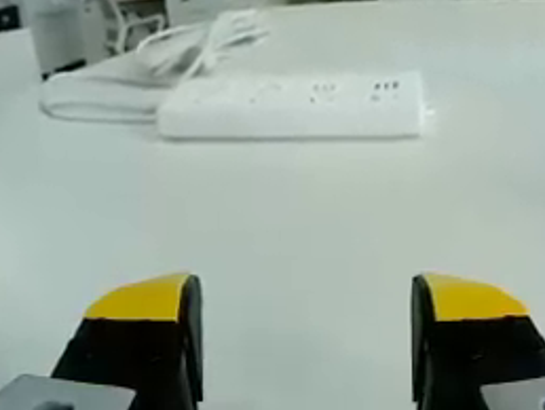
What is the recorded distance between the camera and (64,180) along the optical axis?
308 mm

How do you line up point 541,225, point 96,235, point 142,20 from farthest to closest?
point 142,20
point 96,235
point 541,225

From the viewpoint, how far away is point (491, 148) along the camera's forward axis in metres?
0.254

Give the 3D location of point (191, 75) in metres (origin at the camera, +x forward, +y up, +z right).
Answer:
(0.499, 0.148, -0.096)

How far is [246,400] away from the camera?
144 millimetres

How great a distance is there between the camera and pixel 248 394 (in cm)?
14.6

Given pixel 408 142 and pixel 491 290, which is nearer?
pixel 491 290

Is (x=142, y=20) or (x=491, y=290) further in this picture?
(x=142, y=20)

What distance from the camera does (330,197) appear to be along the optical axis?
24.3 centimetres

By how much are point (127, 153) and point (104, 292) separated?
6.39 inches

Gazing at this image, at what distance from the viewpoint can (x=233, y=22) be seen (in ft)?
1.893

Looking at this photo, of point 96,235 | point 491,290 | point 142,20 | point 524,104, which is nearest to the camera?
point 491,290

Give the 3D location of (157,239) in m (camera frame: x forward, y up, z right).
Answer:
(0.232, -0.020, -0.060)

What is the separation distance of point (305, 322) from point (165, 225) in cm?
10.7

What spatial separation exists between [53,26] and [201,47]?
427.9 cm

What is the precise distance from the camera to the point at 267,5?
261.4 cm

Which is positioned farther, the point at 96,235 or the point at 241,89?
the point at 241,89

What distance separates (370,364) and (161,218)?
146 millimetres

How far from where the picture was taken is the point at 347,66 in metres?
0.463

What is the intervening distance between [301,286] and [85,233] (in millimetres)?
133

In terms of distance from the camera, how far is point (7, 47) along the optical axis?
1740 mm

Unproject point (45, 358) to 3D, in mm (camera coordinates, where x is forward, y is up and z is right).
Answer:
(166, -70, -95)

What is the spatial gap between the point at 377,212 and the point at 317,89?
12.4 cm
